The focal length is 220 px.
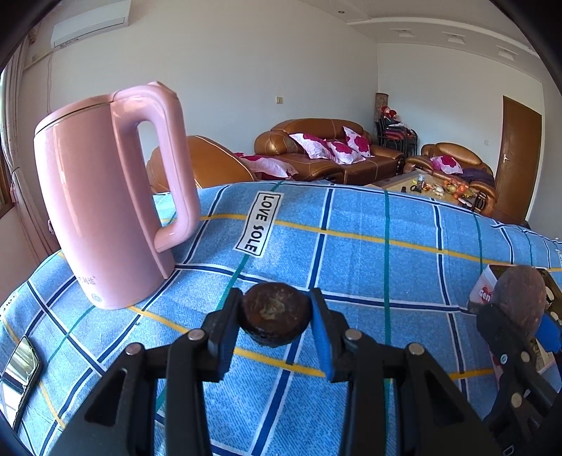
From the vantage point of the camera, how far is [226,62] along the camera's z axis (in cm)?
163.0

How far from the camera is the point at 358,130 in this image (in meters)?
2.80

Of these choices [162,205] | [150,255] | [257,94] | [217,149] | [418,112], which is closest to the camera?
[150,255]

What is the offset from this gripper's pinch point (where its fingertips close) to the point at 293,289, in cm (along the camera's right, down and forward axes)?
(1.0, -0.9, -2.2)

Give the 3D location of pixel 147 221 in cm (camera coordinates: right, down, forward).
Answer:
(-13.1, -1.9, 19.4)

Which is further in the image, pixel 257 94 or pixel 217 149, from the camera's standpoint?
pixel 257 94

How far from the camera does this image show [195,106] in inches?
67.22

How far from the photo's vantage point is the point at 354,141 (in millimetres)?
2528

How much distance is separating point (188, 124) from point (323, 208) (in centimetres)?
206.1

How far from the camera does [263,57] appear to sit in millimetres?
1813

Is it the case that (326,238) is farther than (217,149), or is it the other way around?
(217,149)

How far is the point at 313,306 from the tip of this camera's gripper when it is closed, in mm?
34

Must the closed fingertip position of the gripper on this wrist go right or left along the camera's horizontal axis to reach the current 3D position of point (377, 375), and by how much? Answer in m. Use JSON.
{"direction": "right", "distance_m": 0.034}

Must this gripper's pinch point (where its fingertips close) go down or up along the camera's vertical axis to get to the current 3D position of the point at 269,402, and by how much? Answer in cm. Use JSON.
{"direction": "down", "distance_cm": 7.8}

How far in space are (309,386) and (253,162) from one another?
128.5 centimetres

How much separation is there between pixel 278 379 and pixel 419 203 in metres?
0.28

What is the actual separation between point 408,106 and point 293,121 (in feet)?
8.60

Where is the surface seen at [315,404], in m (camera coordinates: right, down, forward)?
(0.029, 0.115, 0.116)

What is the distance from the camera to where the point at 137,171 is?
0.562 feet

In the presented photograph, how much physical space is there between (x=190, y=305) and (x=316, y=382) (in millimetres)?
137

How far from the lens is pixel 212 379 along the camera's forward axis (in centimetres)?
6.5

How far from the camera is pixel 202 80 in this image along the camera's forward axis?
5.263 feet

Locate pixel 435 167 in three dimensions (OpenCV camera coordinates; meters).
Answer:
(2.345, -1.066, 2.360)

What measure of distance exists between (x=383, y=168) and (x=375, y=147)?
72.1cm

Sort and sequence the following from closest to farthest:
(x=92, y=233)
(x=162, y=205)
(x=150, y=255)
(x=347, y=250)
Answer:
(x=92, y=233)
(x=150, y=255)
(x=347, y=250)
(x=162, y=205)

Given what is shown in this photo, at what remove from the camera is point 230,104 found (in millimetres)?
1911
